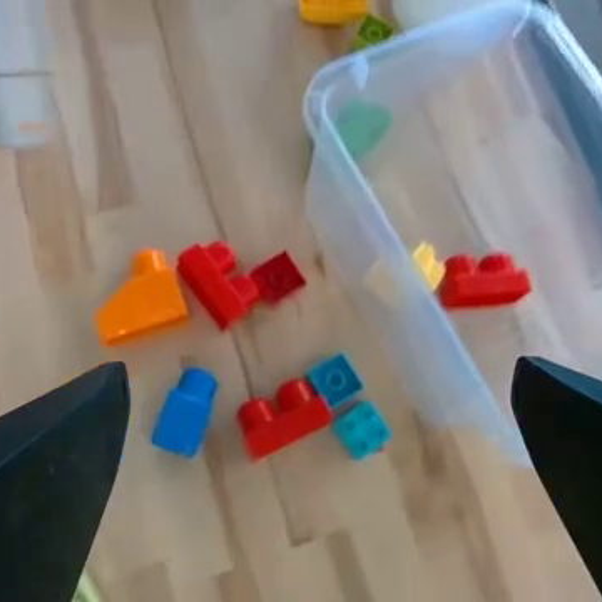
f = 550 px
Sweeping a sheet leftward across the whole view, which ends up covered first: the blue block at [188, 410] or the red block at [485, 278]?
The red block

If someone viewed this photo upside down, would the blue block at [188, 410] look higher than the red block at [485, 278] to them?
Yes

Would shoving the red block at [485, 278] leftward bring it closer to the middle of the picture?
Yes

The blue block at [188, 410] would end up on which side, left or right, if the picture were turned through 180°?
Right

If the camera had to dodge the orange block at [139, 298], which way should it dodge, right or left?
Right

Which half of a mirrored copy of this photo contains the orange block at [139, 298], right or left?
Right

